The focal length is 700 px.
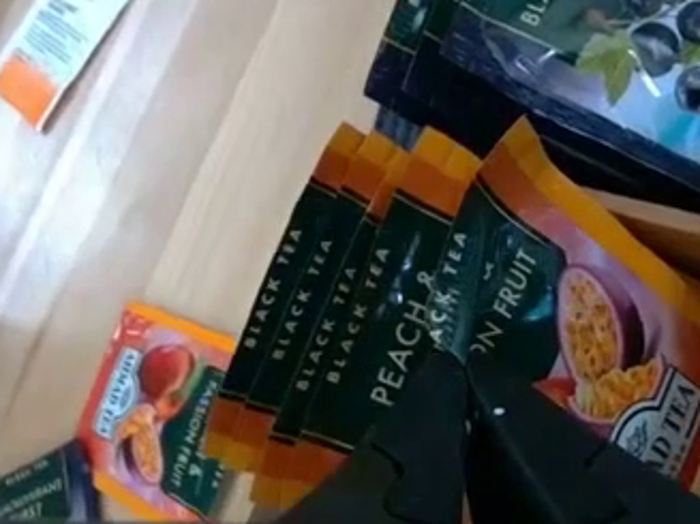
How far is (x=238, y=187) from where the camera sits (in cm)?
25.7

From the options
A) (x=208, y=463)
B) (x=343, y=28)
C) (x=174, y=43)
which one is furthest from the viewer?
(x=174, y=43)

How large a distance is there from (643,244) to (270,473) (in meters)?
0.08

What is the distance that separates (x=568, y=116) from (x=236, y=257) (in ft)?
0.47

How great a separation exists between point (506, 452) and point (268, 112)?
0.674 feet

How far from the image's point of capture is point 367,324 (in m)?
0.12

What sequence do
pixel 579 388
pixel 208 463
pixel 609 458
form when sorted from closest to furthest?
pixel 609 458 → pixel 579 388 → pixel 208 463

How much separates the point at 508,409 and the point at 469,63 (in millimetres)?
74

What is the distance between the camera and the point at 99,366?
267mm

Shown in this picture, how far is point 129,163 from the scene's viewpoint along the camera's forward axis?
29.7 centimetres

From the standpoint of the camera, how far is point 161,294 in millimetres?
262

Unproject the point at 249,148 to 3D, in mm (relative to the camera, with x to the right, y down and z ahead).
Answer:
(-37, -42, 260)

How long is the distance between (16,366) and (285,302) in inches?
8.52

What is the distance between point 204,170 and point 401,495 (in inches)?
8.79

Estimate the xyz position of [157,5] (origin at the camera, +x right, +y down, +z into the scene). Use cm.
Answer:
(-8.8, -11.8, 32.2)

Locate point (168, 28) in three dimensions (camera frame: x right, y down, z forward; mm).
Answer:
(-81, -104, 312)

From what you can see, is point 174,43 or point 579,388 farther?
point 174,43

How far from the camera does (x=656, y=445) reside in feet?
0.40

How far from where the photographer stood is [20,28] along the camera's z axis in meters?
0.38

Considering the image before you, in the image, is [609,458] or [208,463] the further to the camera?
[208,463]

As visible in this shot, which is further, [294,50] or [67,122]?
[67,122]

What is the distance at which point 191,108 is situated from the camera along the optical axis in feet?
0.94

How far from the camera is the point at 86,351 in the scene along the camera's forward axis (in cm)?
27.4
